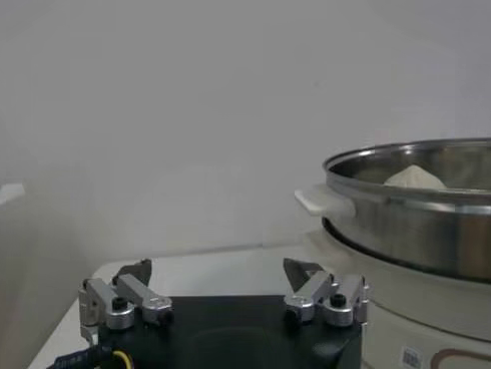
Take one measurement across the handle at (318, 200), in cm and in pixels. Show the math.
Real size ≈ 5.5 cm
Edges: (299, 200), (351, 200)
Size in the image = 351 - 299 = 52 px
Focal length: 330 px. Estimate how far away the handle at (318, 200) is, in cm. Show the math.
Depth = focal length * real size / size in the image = 330 * 5.5 / 52 = 34.9 cm
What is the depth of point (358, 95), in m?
0.640
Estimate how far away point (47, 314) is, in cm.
77.8
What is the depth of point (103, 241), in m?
0.729
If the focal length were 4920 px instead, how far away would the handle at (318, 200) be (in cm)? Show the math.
Depth = focal length * real size / size in the image = 4920 * 5.5 / 52 = 520.4 cm
